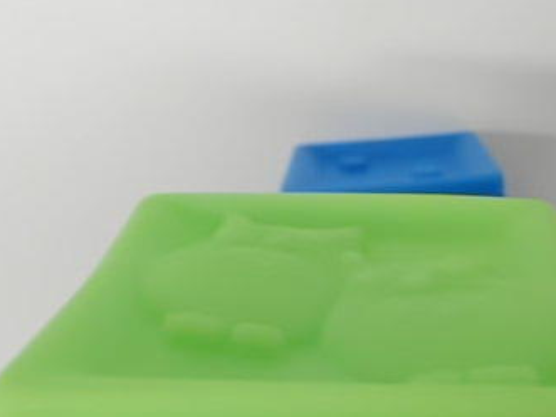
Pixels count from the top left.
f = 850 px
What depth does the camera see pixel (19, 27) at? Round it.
around 25 cm
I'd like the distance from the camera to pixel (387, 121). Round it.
around 24 cm
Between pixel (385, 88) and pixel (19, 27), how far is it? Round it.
around 10 cm
